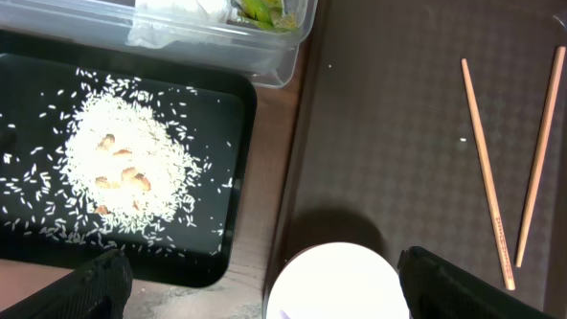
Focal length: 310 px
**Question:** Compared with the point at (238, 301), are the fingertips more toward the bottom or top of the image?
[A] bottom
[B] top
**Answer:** B

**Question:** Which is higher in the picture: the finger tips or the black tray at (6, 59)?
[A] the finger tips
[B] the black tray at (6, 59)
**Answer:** B

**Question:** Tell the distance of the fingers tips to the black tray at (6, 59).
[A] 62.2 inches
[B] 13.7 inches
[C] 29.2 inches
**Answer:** B

